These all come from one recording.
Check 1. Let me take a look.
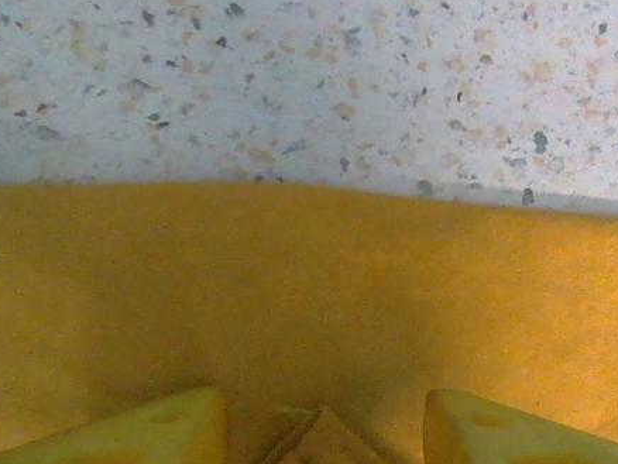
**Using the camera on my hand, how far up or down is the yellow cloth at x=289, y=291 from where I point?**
up by 0.014 metres

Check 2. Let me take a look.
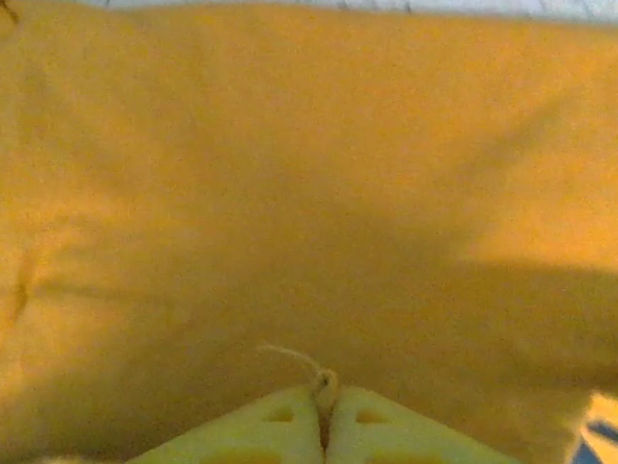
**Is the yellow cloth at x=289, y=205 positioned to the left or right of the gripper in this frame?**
left

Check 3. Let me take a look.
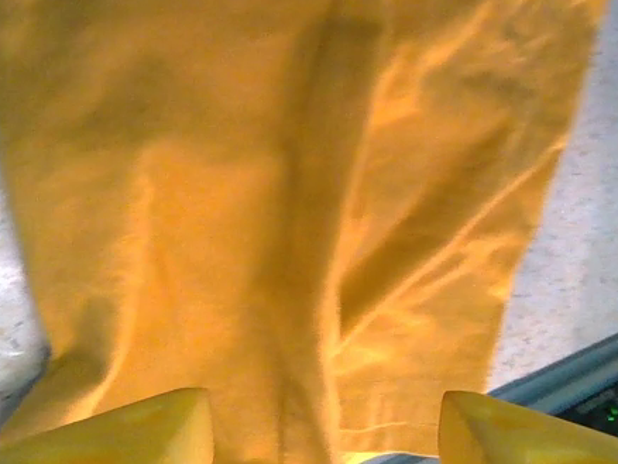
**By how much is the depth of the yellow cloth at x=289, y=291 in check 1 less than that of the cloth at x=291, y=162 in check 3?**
0.069 metres

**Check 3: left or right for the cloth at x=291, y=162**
left

